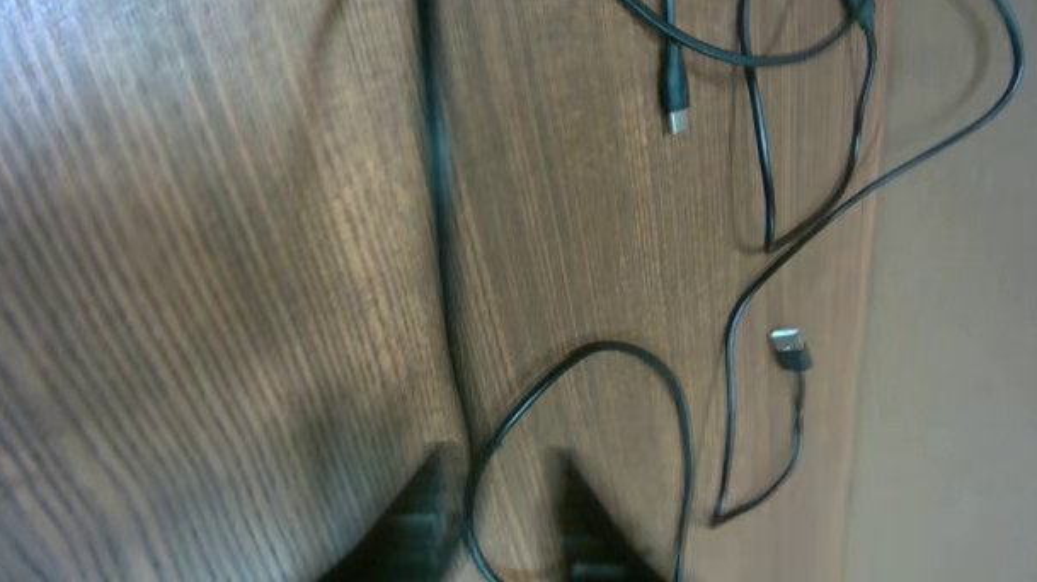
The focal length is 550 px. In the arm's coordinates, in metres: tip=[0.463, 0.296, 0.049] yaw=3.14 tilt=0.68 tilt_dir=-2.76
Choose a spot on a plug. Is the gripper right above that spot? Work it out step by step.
Plug: at (787, 341)
Going straight down, the gripper lands at: (356, 359)
Error right in the image: about 0.227 m
Error up in the image: about -0.041 m, after correcting for the viewing angle (in raw pixels, the point is above the landing spot)
Image right, in the arm's axes = (cos(yaw), sin(yaw)) = (cos(3.14), sin(3.14)) = (-1.000, 0.002)
Image up, in the arm's axes = (-sin(yaw), cos(yaw)) = (-0.002, -1.000)
Move = error right * image right + error up * image up = 0.227 * (-1.000, 0.002) + (-0.041) * (-0.002, -1.000) = (-0.227, 0.041) m
New position = tip + move = (0.463, 0.296) + (-0.227, 0.041) = (0.236, 0.337) m
Length of the move = sqrt((-0.227)^2 + 0.041^2) = 0.231 m
Lined up (within 0.02 m)? 0.231 >= 0.02, so no
